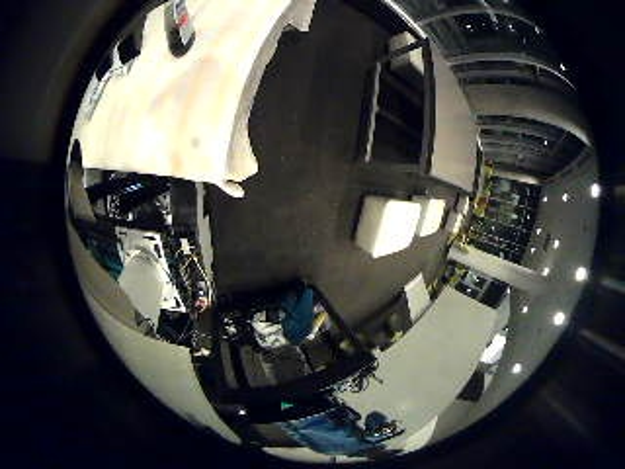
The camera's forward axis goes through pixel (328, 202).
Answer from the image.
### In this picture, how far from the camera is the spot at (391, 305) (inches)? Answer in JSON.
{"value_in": 97.1}

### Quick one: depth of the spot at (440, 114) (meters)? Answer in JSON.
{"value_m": 0.691}

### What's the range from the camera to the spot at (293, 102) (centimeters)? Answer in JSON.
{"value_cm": 85.3}

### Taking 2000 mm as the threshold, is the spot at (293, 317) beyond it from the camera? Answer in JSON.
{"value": false}

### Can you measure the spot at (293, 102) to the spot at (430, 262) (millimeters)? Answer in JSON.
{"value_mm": 4566}

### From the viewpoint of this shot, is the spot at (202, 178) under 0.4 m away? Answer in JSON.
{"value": true}

